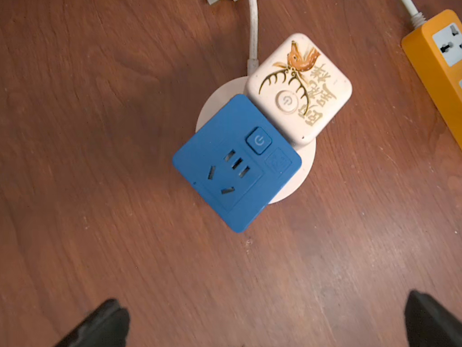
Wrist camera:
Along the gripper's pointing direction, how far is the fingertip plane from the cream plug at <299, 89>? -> I'd say 4.9 inches.
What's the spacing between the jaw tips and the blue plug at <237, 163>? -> That's about 3.9 inches.
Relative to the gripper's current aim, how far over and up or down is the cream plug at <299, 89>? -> About 0.7 inches right and 0.9 inches up.
